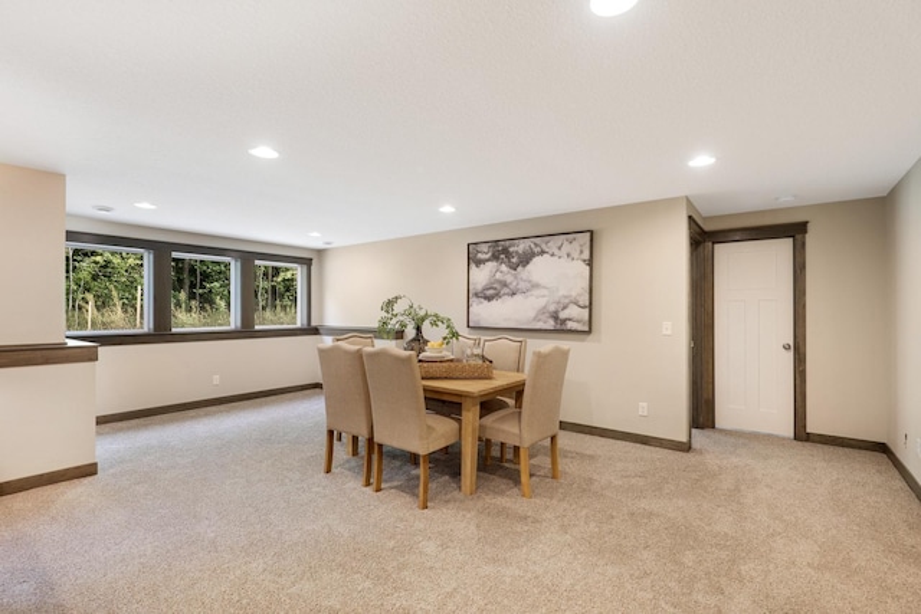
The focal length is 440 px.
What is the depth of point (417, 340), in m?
3.76
